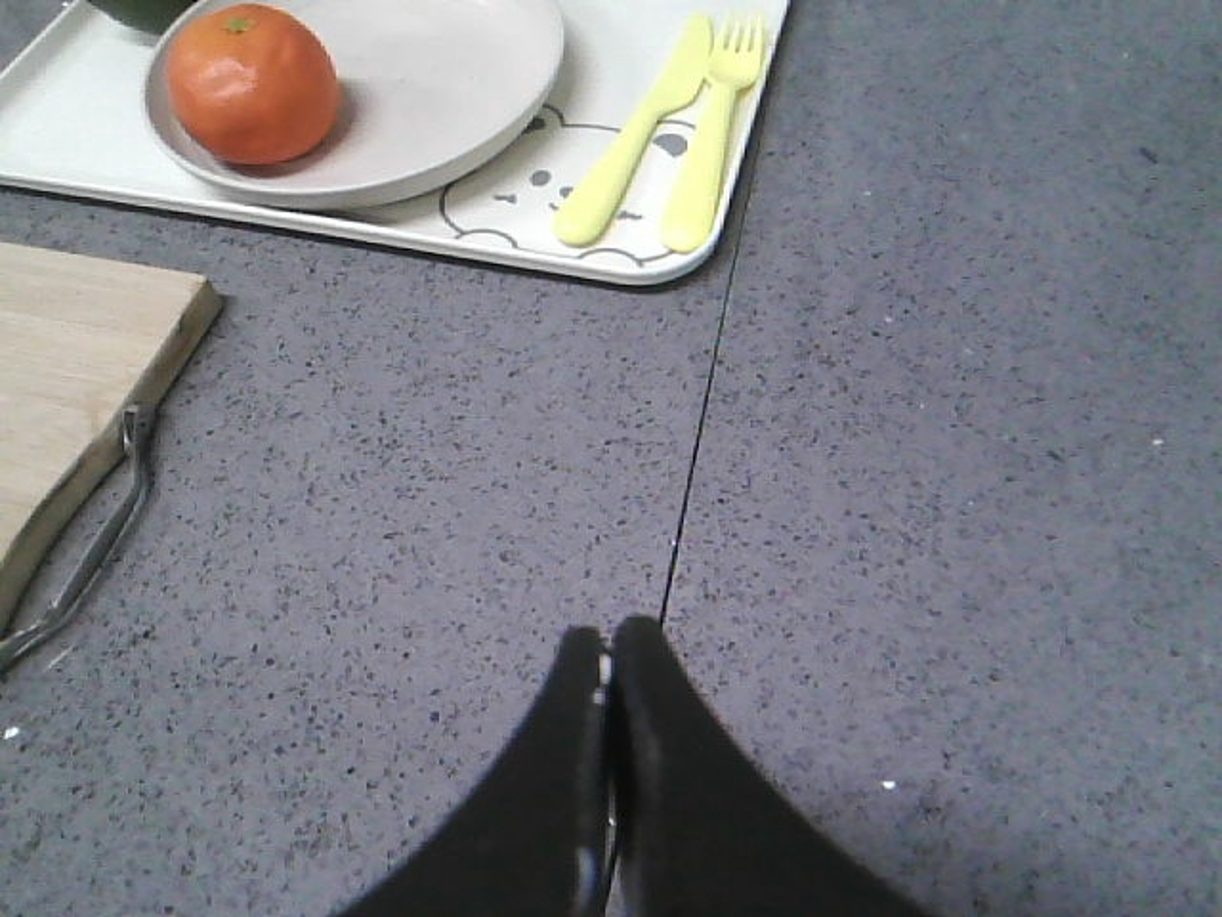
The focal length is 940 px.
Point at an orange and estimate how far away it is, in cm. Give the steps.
Position in the image: (252, 85)
Edges: (175, 111), (331, 59)
Span in pixels = √((331 - 175)² + (111 - 59)²) = 164 px
Actual span ≈ 6.9 cm
Distance = focal length · actual span / span in pixels = 940 · 6.9 / 164 = 39.5 cm
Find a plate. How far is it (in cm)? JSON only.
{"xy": [443, 77], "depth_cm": 47.4}
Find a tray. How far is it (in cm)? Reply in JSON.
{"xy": [79, 138], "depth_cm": 46.3}
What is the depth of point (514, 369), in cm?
36.7
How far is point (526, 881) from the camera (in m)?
0.065
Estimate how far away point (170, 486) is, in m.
0.344
